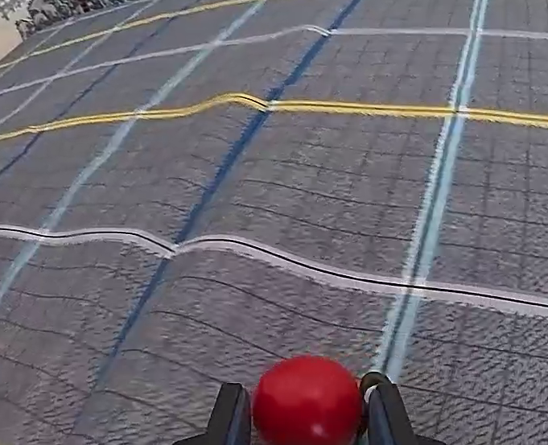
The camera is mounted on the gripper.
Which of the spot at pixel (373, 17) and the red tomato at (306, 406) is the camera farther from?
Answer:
the spot at pixel (373, 17)
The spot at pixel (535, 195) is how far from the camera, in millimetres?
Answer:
about 174 mm
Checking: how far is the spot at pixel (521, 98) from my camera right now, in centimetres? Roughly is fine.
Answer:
about 22 cm
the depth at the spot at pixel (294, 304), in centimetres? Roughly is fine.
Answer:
about 17 cm
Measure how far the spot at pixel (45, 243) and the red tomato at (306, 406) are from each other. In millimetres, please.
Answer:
about 192 mm
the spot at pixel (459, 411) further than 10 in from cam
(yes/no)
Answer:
no
